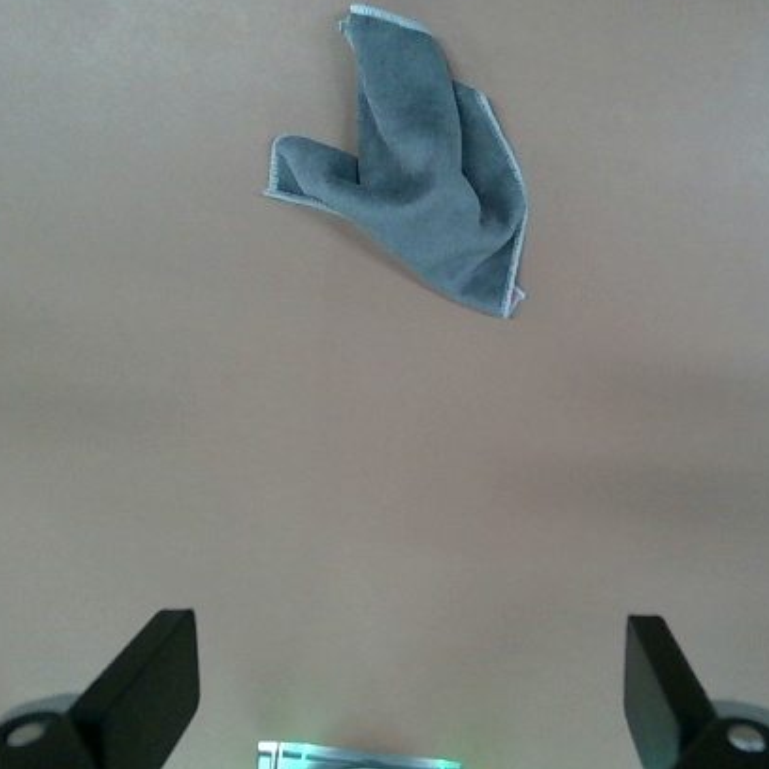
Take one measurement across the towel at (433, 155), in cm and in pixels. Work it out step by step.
True size ≈ 13.3 cm
Endpoints: (382, 247), (471, 89)
Size in the image = √((471 − 382)² + (247 − 89)²) = 181 px
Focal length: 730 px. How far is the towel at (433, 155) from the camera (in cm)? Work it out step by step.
Depth = focal length × true size / size in the image = 730 × 13.3 / 181 = 53.6 cm
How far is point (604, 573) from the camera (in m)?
0.649
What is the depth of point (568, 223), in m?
0.566
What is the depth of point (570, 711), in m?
0.689
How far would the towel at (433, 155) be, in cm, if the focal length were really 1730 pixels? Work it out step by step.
Depth = focal length × true size / size in the image = 1730 × 13.3 / 181 = 127.1 cm
